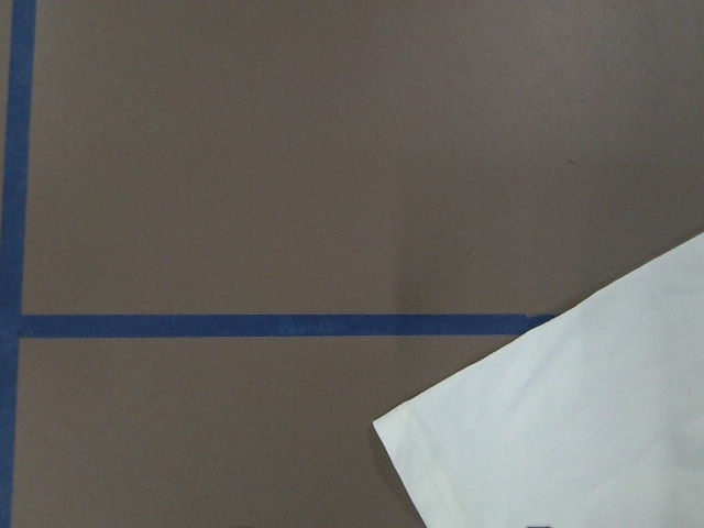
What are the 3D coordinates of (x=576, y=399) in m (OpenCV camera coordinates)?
(0.107, 0.064, 0.245)

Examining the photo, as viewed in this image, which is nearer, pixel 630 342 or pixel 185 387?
pixel 185 387

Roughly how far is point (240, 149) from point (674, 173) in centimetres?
21.6

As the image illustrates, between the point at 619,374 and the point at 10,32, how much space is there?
324mm

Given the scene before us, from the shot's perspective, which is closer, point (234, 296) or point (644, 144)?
point (234, 296)

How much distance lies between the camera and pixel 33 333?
221mm

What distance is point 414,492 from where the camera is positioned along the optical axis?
0.763 feet

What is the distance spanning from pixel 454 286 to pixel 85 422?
17.6cm

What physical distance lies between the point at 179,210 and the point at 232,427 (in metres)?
0.100

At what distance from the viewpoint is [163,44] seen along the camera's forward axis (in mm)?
234

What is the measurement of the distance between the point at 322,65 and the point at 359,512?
0.208 m

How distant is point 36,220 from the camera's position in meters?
0.224

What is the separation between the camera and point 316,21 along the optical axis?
9.57 inches

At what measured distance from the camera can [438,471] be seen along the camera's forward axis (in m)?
0.235

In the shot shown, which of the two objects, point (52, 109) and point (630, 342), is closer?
point (52, 109)

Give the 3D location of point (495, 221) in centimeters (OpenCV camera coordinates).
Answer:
(6.9, -2.2, 24.7)

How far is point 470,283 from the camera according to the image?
0.800ft

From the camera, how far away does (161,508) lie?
22.3 cm

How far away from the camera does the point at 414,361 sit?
239mm

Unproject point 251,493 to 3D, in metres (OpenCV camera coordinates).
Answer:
(-0.045, 0.101, 0.227)

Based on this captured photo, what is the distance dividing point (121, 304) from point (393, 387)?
0.419ft
